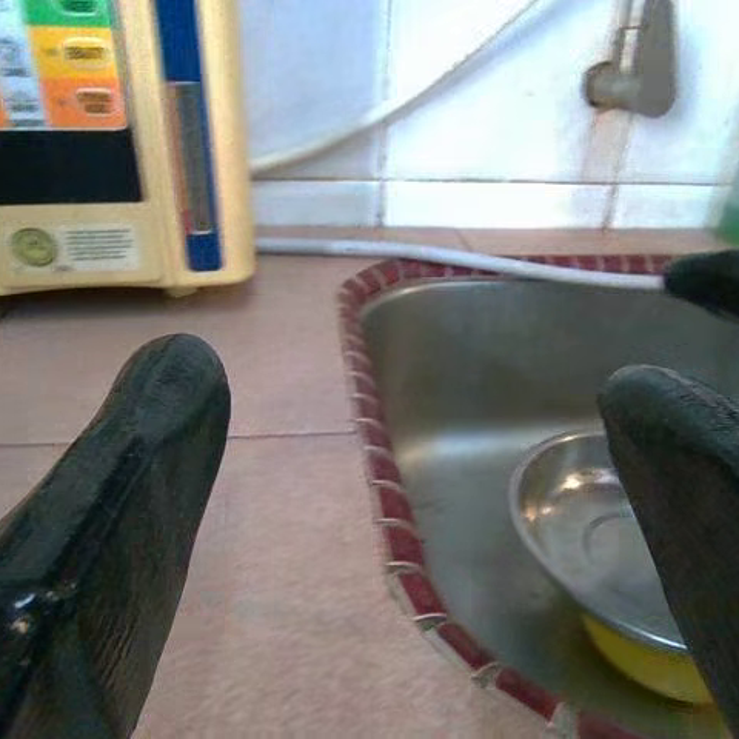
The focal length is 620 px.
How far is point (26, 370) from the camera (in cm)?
27.9
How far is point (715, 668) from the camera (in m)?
0.073
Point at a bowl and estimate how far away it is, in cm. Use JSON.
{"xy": [568, 504], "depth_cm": 37.1}
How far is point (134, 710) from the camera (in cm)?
7.0
